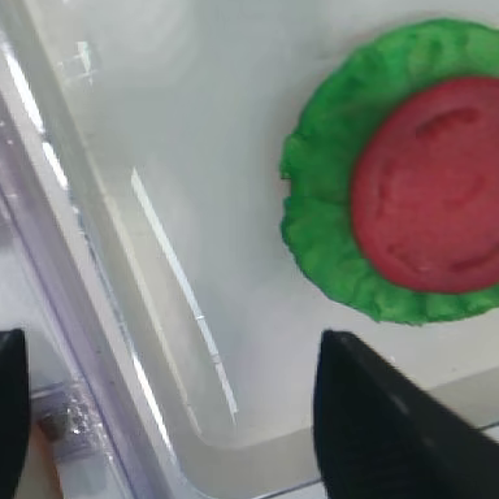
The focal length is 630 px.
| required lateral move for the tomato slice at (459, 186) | Right |
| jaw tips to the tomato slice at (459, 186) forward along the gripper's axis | 4.8 inches |
